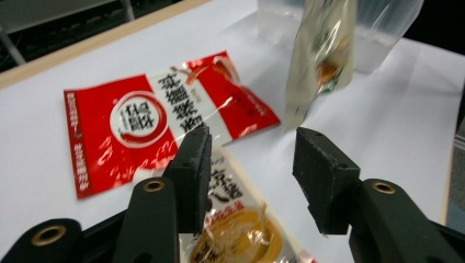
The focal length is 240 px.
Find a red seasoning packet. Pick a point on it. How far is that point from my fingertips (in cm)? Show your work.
Where the fingertips would meet: at (252, 147), depth ≈ 11.4 cm
Red seasoning packet: at (133, 115), depth ≈ 28.3 cm
Forward = object depth − fingertip depth = 28.3 − 11.4 = 16.9 cm
Right of the fingertips ≈ -12.8 cm
Down from the fingertips ≈ -2.7 cm
Total distance = √(forward² + right² + down²) = √(16.9² + (-12.8)² + (-2.7)²) = 21.4 cm
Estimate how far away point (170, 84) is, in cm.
31.7
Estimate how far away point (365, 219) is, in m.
0.06
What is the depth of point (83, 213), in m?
0.21
